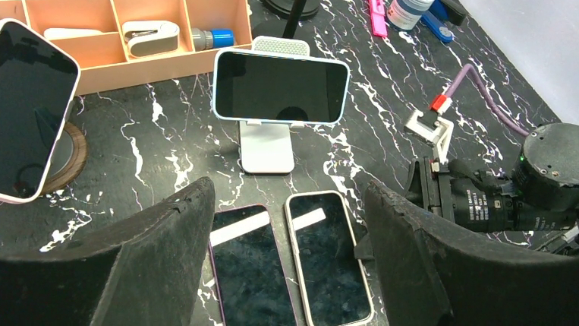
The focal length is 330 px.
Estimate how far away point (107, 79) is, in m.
0.390
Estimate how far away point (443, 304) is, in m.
0.072
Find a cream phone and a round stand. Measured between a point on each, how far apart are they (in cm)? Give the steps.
Cream phone: at (28, 73), depth: about 28.3 cm
Round stand: at (70, 150), depth: about 34.8 cm
Gap across the image: about 6.9 cm
Depth gap = 34.8 - 28.3 = 6.5 cm
Straight-line distance = sqrt(gap across the image^2 + depth gap^2) = sqrt(6.9^2 + 6.5^2) = 9.5 cm
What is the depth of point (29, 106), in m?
0.280
